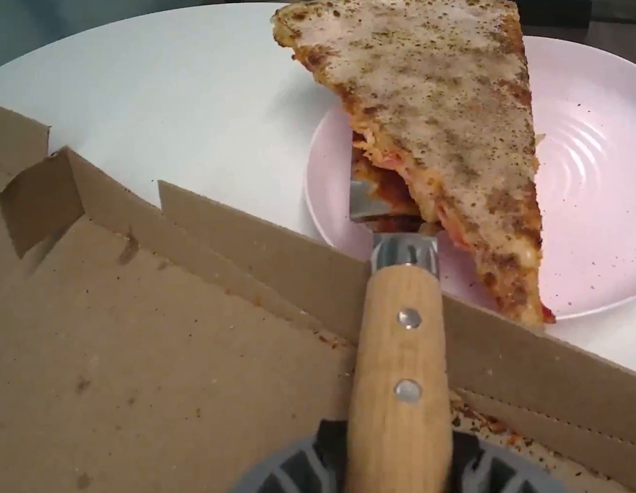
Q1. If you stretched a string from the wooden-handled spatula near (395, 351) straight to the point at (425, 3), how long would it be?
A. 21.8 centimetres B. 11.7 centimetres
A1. A. 21.8 centimetres

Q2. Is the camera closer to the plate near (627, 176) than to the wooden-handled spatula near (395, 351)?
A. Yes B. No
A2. B. No

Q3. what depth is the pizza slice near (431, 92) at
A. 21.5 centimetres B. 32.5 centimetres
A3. A. 21.5 centimetres

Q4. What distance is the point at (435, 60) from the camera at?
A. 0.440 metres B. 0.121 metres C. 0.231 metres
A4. C. 0.231 metres

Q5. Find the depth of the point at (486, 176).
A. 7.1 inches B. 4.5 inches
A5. A. 7.1 inches

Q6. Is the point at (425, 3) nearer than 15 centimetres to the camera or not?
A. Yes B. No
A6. B. No

